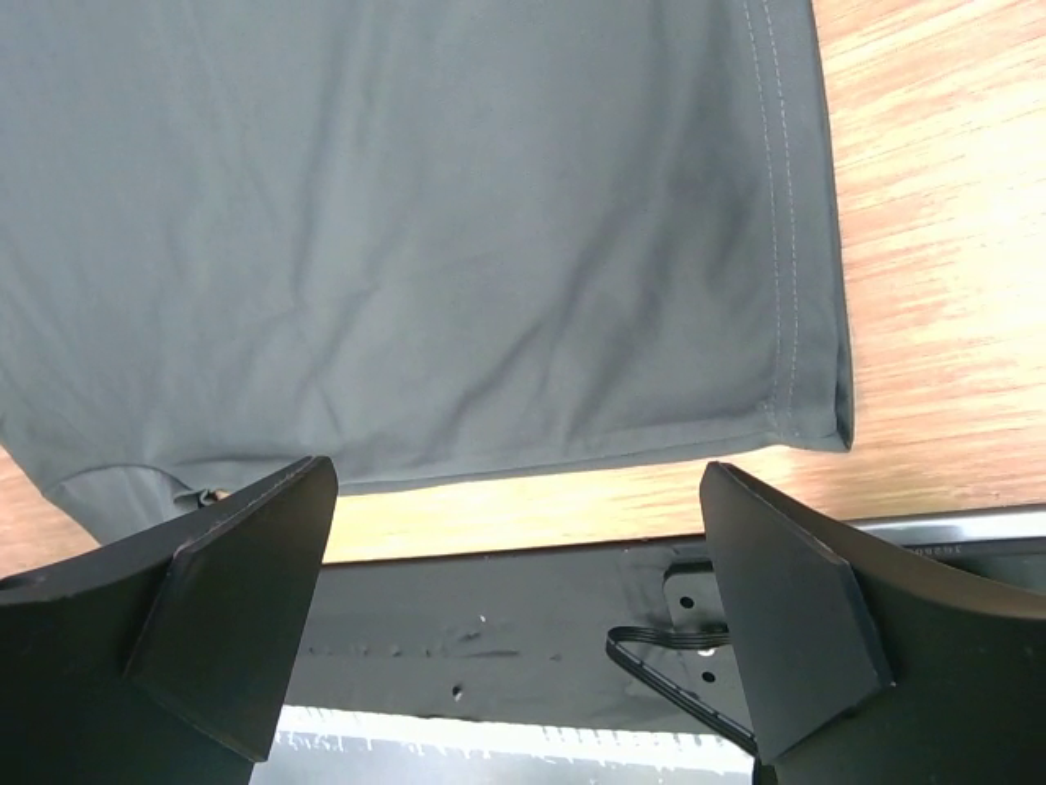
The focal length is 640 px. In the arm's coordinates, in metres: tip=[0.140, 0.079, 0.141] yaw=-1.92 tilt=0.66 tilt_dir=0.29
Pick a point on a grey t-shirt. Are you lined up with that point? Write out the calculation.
Grey t-shirt: at (415, 241)
Going straight down, the gripper lands at: (654, 335)
Gap right in the image ~ -0.111 m
Gap up in the image ~ 0.032 m
Image right, in the arm's axes = (cos(yaw), sin(yaw)) = (cos(-1.92), sin(-1.92)) = (-0.342, -0.940)
Image up, in the arm's axes = (-sin(yaw), cos(yaw)) = (0.940, -0.342)
Move = gap right * image right + gap up * image up = -0.111 * (-0.342, -0.940) + 0.032 * (0.940, -0.342) = (0.068, 0.093) m
Goal = tip + move = (0.140, 0.079) + (0.068, 0.093) = (0.208, 0.172) m
Length of the move = sqrt(0.068**2 + 0.093**2) = 0.115 m
Lined up (within 0.02 m)? 0.115 >= 0.02, so no
